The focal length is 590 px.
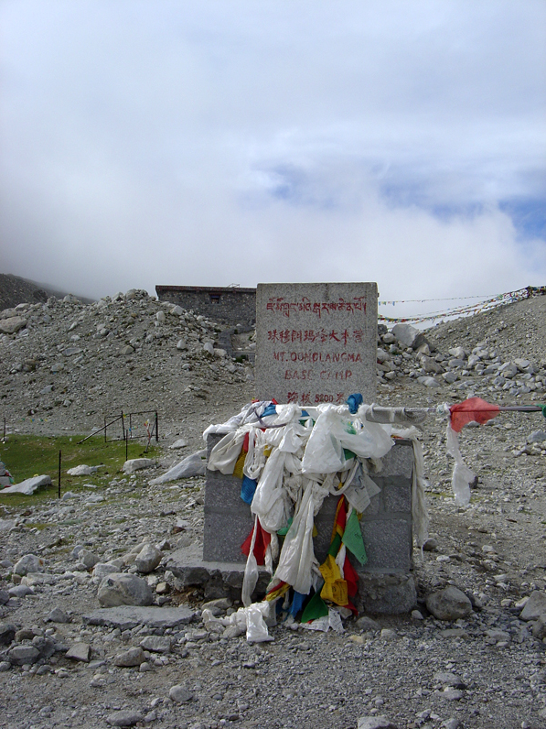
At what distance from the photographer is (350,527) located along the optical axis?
4.63 metres

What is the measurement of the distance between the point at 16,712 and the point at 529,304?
2822cm

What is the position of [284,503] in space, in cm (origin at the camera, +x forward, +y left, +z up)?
(467, -9, -110)

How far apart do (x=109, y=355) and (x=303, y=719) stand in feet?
70.5

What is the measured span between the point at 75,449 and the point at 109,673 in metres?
13.1

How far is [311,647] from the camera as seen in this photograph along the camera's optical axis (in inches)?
161

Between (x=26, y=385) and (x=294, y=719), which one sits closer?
(x=294, y=719)

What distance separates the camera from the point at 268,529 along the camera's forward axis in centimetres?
465

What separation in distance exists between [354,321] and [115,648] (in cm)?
355

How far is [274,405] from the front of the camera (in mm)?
5285

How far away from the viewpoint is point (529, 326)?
82.4 feet

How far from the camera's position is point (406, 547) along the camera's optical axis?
185 inches

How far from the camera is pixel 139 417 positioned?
19.0m

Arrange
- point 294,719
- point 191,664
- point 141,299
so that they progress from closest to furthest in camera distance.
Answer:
1. point 294,719
2. point 191,664
3. point 141,299

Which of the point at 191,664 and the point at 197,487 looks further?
the point at 197,487

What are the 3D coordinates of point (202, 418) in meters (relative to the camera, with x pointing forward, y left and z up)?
(18.01, 2.15, -1.63)

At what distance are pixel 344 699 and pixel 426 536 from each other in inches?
72.1

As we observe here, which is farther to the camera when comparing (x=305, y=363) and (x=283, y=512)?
(x=305, y=363)

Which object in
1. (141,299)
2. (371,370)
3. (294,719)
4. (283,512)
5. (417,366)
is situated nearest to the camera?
(294,719)

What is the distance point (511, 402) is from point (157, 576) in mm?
15523

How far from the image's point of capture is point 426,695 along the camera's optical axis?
11.3 feet

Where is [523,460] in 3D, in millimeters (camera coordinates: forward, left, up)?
(11926, -5059, -1929)

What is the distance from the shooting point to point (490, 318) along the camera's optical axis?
90.6 feet
